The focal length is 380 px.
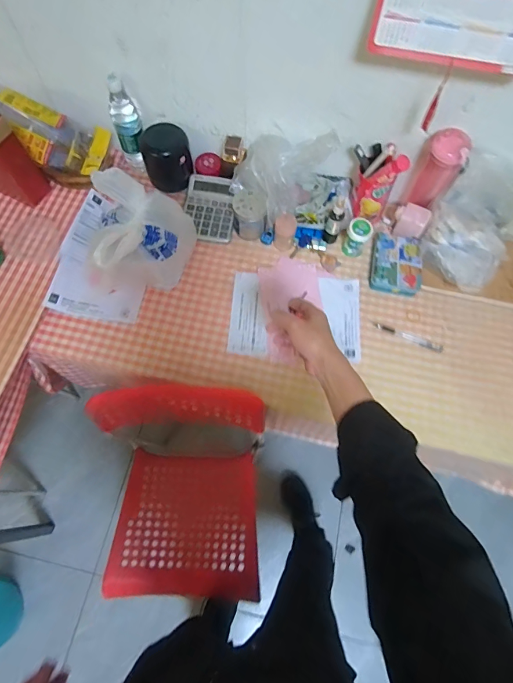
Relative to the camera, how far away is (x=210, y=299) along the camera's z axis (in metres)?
0.889

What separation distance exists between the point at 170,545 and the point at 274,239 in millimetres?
808

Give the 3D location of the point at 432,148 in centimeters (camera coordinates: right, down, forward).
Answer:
(37.6, -41.3, 80.8)

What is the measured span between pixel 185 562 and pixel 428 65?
116.5cm

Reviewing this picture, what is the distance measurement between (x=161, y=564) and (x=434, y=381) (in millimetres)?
791

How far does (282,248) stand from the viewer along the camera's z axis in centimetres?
91.9

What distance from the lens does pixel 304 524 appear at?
4.278ft

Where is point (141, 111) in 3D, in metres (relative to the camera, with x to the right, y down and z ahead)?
(-0.275, -0.553, 0.905)

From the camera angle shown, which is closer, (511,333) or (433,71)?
(433,71)

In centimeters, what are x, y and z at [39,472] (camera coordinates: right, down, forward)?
(-80.9, 49.0, 140.9)

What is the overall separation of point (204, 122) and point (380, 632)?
1.004m

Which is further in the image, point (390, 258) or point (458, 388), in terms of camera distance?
point (390, 258)

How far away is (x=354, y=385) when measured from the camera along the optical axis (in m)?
0.484

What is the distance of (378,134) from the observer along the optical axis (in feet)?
2.778

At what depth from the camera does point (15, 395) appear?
33.98 inches

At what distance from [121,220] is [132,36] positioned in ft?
1.227

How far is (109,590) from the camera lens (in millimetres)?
917

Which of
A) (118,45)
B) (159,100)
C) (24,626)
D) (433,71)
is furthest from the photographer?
(24,626)

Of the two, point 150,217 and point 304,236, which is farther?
point 304,236

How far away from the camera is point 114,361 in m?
0.825

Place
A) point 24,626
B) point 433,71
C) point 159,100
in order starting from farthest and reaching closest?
point 24,626 → point 159,100 → point 433,71

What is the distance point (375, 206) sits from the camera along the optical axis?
0.902 meters

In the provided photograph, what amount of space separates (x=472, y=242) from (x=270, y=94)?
1.874ft
